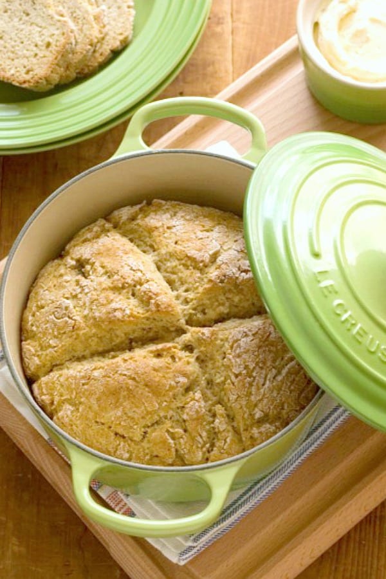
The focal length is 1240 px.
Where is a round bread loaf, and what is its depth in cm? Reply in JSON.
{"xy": [158, 339], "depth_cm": 93.7}
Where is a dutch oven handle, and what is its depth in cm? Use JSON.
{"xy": [143, 525], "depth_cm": 84.8}
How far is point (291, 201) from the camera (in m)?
0.890
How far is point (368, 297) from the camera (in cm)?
87.5
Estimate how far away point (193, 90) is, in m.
1.196
